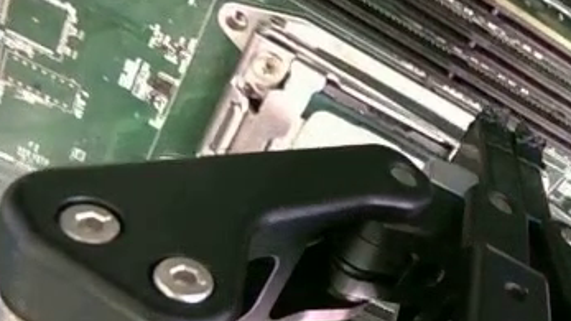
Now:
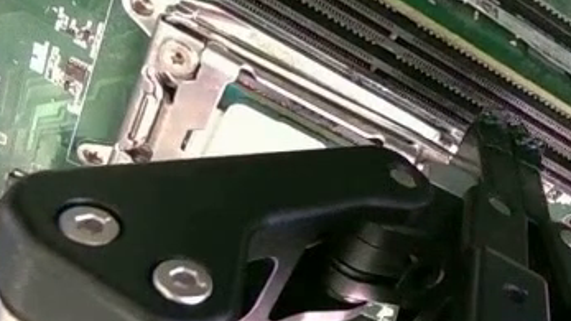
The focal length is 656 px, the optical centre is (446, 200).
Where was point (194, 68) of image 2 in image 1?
[283, 78]
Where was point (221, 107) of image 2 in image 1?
[304, 116]
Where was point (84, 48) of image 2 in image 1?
[174, 63]
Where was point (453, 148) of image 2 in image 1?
hidden
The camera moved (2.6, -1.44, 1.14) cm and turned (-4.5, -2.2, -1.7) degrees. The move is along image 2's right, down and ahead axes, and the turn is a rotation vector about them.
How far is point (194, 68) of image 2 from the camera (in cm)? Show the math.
In image 1: (283, 78)
Lens distortion: small
Corrected for the turn = (283, 78) rotated by (4.5, 2.2, 1.7) degrees = (311, 21)
Disparity in x = 311 − 194 = 117 px
Pixels from centre = 311 − 446 = -135 px
Depth = (focal length × move right − pixels from centre × move ahead) / disparity = (656 × 2.6 − (-135) × 1.14) / 117 = (1705.6 − (-153.9)) / 117 = 1859.5 / 117 = 15.9 cm
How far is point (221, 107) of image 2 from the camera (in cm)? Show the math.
In image 1: (304, 116)
Lens distortion: small
Corrected for the turn = (304, 116) rotated by (4.5, 2.2, 1.7) degrees = (332, 60)
Disparity in x = 332 − 221 = 111 px
Pixels from centre = 332 − 446 = -114 px
Depth = (focal length × move right − pixels from centre × move ahead) / disparity = (656 × 2.6 − (-114) × 1.14) / 111 = (1705.6 − (-129.96)) / 111 = 1835.56 / 111 = 16.5 cm
